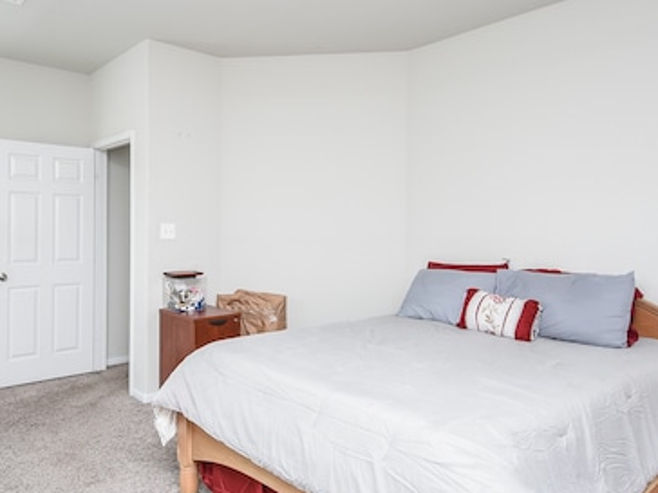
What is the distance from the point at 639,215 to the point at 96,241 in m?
3.85

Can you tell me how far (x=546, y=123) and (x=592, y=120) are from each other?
0.82 feet

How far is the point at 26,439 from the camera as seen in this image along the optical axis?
288 cm

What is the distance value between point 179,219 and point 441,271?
190cm

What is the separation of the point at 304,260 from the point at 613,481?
2698 mm

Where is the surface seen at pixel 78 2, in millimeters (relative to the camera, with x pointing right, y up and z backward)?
(-1509, 1467, -2996)

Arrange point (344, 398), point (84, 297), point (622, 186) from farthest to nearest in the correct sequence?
1. point (84, 297)
2. point (622, 186)
3. point (344, 398)

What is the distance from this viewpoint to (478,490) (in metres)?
1.34

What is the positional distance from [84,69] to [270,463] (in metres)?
3.79

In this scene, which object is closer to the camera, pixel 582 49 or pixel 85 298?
pixel 582 49

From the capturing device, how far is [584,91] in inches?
124

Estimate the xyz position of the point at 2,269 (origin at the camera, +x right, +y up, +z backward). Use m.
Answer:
(-2.51, -0.18, -3.78)

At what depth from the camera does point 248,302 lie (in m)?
4.02

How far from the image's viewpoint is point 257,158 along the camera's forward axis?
4131 millimetres

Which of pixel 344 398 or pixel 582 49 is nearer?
pixel 344 398

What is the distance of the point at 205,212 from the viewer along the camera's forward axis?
13.1 feet

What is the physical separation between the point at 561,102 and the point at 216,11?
2148 mm

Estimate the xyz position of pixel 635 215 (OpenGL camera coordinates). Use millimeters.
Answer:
(1590, 164, -2961)

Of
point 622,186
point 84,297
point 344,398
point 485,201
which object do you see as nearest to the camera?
point 344,398

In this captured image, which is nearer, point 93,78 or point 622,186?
point 622,186

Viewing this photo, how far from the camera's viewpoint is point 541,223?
3319 mm

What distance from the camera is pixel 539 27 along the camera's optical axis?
3324mm

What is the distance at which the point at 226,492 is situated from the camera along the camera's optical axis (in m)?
2.20
